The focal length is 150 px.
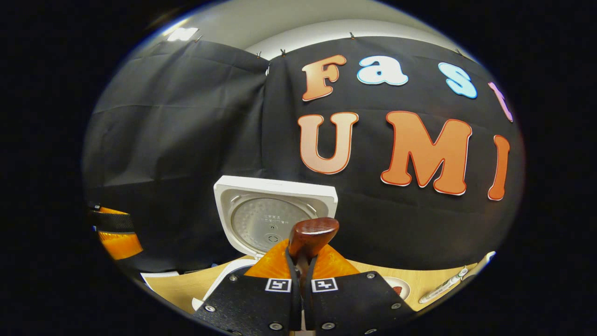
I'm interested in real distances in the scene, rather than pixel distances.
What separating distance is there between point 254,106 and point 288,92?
0.231 metres

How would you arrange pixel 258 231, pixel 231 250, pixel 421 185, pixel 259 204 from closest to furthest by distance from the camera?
pixel 259 204 → pixel 258 231 → pixel 421 185 → pixel 231 250

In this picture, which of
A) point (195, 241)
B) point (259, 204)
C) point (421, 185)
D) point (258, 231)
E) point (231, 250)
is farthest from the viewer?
point (231, 250)

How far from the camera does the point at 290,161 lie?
82.1 cm

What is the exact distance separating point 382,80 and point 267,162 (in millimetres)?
797

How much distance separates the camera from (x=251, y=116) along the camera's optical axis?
0.833 metres

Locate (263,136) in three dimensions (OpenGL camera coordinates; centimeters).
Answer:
(-22.3, 24.2, -88.7)

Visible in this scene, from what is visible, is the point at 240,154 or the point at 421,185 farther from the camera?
the point at 240,154

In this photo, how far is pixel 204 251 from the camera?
614 mm

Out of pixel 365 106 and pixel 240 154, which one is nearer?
pixel 365 106

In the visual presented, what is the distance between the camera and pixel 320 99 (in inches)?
25.84

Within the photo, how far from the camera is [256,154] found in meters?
0.885

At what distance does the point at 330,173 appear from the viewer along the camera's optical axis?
65.6 cm

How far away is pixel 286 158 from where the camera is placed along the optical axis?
83.0cm

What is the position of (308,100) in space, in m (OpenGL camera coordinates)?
(0.048, 0.417, -0.699)

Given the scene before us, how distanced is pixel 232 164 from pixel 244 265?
62.1cm

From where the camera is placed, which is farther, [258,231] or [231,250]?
[231,250]

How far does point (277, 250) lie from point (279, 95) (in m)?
0.952

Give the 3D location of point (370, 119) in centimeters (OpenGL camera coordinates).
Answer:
(28.5, 23.7, -52.0)

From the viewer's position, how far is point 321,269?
0.077m

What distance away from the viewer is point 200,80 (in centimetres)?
53.4

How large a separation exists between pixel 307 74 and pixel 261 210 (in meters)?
0.828

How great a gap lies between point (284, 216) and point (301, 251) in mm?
179
